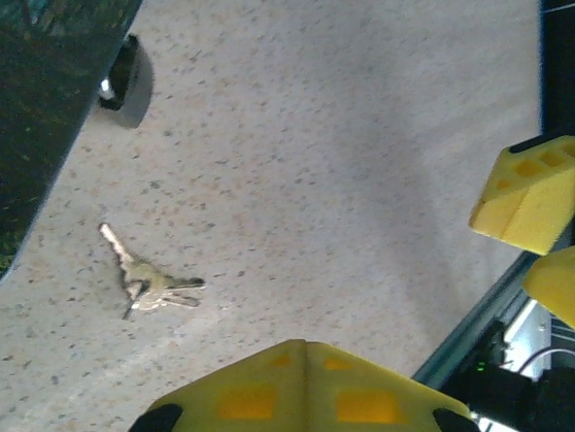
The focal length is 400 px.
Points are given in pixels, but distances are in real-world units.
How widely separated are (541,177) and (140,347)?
0.651 ft

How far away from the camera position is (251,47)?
229 millimetres

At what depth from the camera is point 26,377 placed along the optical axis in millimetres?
170

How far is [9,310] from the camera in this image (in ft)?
0.539

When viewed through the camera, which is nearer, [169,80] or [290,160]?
[169,80]

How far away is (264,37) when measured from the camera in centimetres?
23.4

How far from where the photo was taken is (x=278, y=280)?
0.260m

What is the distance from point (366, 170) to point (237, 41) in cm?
13.9

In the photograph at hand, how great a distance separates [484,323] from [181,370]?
1.383ft

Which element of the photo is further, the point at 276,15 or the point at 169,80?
the point at 276,15

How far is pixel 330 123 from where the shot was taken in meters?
0.278

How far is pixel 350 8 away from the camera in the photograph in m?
0.281

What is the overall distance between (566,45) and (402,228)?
436 millimetres

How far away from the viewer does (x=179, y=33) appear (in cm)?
20.0

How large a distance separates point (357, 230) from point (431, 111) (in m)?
0.145

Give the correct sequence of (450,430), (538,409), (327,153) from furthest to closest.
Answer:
(538,409)
(327,153)
(450,430)

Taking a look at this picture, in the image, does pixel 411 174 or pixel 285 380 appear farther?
pixel 411 174

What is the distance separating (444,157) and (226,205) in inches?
10.07

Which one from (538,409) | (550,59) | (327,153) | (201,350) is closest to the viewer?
(201,350)

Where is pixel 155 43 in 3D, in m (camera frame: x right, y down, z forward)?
(-0.063, -0.082, 0.192)

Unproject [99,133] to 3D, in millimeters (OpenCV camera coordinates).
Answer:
(-84, -37, 180)

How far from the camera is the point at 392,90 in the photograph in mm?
322

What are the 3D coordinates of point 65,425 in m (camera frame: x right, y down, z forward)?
(-0.100, 0.095, 0.182)
